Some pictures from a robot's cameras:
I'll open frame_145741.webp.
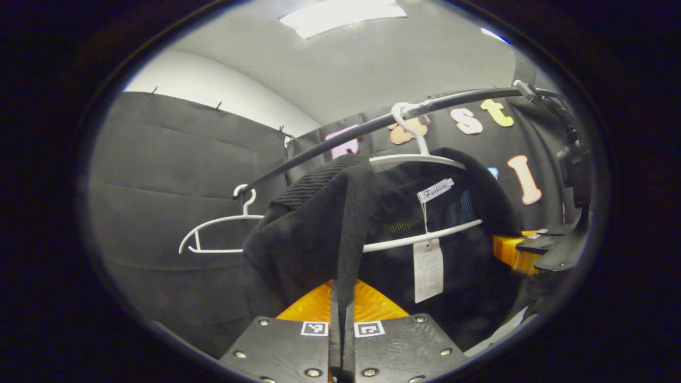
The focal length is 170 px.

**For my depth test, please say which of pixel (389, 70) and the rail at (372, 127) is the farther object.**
pixel (389, 70)

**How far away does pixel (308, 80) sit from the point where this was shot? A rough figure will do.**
6 feet

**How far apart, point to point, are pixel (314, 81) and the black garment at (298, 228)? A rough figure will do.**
8 feet

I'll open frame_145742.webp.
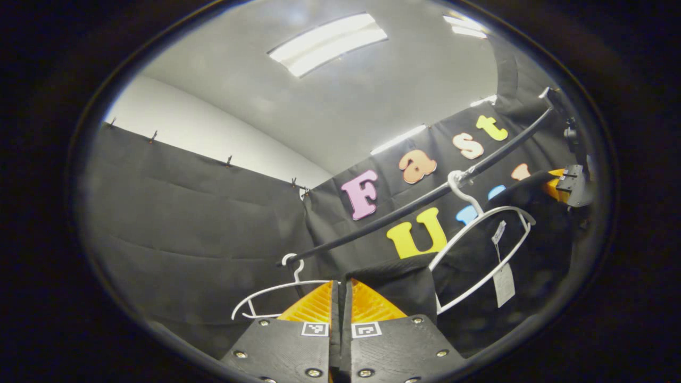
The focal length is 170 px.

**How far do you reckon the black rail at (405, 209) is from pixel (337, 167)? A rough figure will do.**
9 feet

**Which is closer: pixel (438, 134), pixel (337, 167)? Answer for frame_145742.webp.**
pixel (438, 134)

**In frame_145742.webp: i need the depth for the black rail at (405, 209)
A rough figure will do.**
1 foot

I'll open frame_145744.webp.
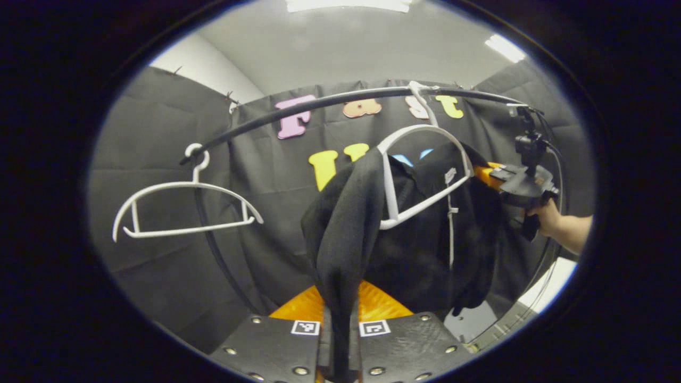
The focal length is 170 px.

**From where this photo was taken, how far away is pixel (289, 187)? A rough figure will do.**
3 feet

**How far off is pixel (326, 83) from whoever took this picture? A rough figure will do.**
3 feet

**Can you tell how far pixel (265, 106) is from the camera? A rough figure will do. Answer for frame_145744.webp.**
3 feet

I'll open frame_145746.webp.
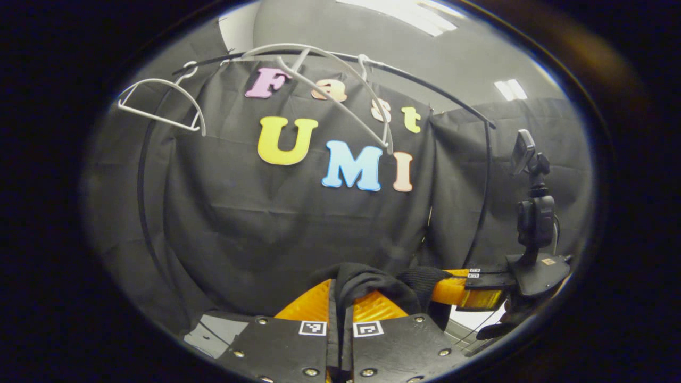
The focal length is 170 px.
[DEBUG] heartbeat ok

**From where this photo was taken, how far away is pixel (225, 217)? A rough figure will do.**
2 feet

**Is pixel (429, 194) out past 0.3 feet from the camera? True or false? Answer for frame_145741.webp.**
true

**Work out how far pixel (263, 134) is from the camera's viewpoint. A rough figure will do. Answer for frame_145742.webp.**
7 feet

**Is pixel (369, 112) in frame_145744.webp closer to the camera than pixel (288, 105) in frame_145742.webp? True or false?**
true

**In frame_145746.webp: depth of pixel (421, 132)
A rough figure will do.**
3 feet

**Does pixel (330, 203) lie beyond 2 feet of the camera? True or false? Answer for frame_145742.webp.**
true

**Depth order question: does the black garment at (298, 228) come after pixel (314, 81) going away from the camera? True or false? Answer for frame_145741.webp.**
false

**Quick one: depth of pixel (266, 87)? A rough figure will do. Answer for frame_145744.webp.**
7 feet

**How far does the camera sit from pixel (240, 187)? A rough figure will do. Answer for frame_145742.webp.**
3 feet

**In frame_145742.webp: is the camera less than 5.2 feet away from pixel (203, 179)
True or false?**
true

